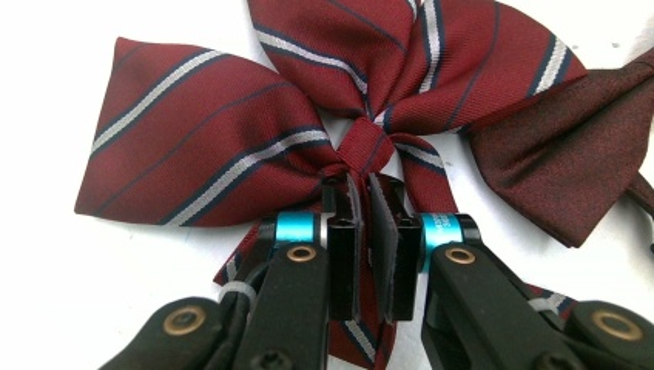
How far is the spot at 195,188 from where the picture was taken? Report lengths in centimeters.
About 9 centimeters
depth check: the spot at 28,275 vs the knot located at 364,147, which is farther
The spot at 28,275
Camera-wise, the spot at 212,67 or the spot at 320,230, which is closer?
The spot at 320,230
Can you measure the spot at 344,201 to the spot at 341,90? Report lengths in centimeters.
About 3 centimeters
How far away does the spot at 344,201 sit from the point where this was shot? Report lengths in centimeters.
About 8 centimeters
